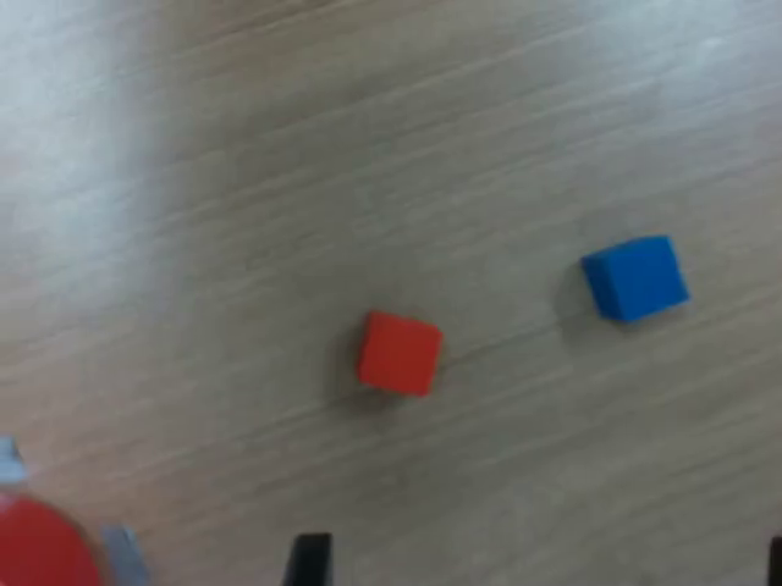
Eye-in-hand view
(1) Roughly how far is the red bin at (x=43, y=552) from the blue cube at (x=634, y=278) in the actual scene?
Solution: 21.9 cm.
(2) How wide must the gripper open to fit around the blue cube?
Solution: 3.4 cm.
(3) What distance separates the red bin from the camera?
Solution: 23.9 cm.
